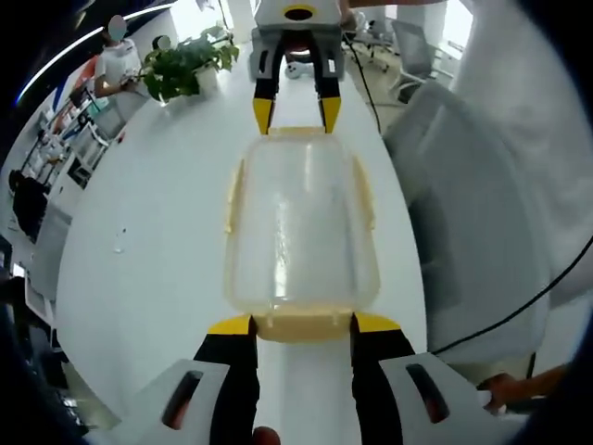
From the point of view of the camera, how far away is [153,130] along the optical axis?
20.20 inches

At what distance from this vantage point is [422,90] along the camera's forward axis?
0.812 ft

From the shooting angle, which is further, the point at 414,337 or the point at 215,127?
the point at 215,127

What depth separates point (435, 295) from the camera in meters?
0.229

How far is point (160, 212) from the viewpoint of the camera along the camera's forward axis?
0.326m

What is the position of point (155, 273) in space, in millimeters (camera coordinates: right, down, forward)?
(-258, 90, 267)

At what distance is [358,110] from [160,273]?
0.551 meters

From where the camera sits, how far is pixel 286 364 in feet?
0.660

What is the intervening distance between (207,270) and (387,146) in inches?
16.25

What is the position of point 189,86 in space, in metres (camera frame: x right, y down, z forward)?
(-0.388, -0.472, 0.476)

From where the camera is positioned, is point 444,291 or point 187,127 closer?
point 444,291

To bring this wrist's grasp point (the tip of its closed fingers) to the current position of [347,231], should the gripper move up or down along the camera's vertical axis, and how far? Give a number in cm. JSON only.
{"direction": "up", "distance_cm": 4.2}

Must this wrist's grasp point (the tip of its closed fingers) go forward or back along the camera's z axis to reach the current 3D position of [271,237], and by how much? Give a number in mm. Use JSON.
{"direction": "forward", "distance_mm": 73}

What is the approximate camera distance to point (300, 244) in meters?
0.194

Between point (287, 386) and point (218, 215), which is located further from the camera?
point (218, 215)

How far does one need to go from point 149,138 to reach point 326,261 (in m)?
0.713

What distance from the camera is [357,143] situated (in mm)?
361

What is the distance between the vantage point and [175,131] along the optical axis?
46.8cm

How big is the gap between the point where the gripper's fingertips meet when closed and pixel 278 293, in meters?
0.055

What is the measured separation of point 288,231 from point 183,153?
0.390 m

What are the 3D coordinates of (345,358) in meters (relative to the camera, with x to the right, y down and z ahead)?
(0.055, 0.171, 0.200)

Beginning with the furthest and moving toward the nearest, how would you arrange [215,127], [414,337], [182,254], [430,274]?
[215,127]
[182,254]
[430,274]
[414,337]

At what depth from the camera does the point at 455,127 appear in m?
0.215

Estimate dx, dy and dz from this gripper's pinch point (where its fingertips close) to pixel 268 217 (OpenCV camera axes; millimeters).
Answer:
(-32, -56, 80)

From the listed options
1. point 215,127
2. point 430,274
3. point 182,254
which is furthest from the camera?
point 215,127

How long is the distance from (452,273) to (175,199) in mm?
500

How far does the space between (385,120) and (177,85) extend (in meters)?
1.715
